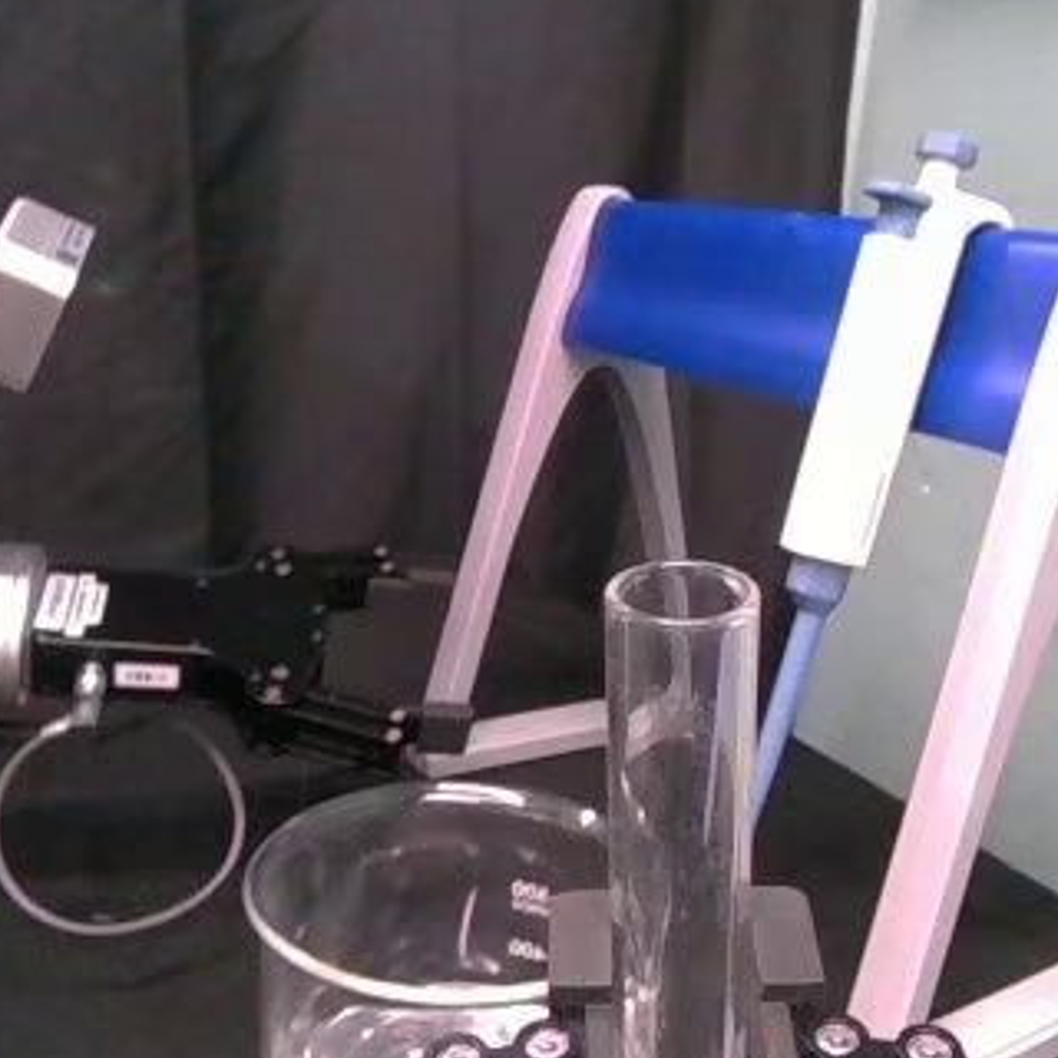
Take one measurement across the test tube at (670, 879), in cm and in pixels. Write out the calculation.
True span ≈ 1.5 cm
Edge pixels: (610, 879), (748, 879)
Span in the image = 748 - 610 = 138 px
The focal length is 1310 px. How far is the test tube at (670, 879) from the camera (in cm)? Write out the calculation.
Depth = focal length · true span / span in the image = 1310 · 1.5 / 138 = 14.2 cm
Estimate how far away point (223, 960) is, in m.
0.455
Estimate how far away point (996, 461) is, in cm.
91.0
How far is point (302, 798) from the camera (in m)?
0.574
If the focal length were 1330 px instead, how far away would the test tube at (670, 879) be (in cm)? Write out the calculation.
Depth = focal length · true span / span in the image = 1330 · 1.5 / 138 = 14.5 cm
